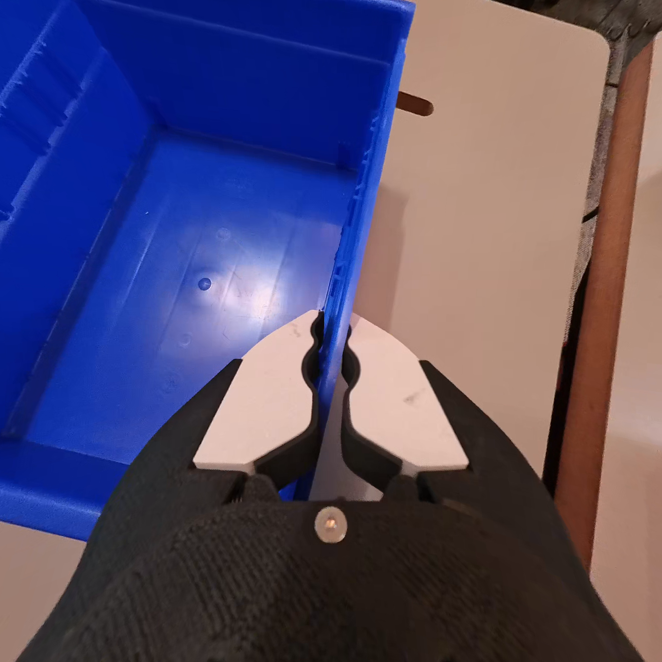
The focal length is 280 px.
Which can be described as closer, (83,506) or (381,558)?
(381,558)

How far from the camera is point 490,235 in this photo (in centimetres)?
23.3

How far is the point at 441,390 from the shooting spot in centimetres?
8.5

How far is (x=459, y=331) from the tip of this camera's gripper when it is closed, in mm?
120

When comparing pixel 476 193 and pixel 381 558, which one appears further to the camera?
pixel 476 193

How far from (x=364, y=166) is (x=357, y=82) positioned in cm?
6.7

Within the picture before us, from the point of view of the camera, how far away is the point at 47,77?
164mm

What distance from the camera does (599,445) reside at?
7.28 inches

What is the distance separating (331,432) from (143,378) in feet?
0.445

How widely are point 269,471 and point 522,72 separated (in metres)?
0.410

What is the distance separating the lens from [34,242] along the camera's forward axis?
0.174 meters

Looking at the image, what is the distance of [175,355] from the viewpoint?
0.647 ft

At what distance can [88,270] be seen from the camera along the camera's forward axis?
20.7 centimetres

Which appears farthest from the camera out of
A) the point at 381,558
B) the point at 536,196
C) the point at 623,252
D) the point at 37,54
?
the point at 536,196

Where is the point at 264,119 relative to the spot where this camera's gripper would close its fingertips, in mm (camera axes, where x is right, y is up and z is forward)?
(-51, 155, 69)

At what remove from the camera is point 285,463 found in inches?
2.83

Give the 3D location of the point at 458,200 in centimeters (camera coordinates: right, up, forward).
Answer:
(11.0, 11.2, 23.9)

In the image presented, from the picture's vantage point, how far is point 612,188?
248mm

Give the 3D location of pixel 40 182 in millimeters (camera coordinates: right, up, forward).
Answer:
(-179, 91, 171)

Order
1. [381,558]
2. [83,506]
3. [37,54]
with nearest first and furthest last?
[381,558], [83,506], [37,54]

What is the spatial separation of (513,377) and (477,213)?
138 millimetres

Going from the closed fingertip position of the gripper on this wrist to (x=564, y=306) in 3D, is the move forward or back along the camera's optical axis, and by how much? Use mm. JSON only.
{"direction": "forward", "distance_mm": 77}

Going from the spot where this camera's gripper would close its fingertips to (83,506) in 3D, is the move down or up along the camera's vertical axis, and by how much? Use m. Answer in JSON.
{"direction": "down", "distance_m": 0.091}

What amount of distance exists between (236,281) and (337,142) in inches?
5.29

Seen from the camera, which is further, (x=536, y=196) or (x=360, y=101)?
(x=536, y=196)

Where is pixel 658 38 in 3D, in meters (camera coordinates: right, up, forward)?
(0.315, 0.282, 0.268)

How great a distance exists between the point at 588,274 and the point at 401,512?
0.304 m
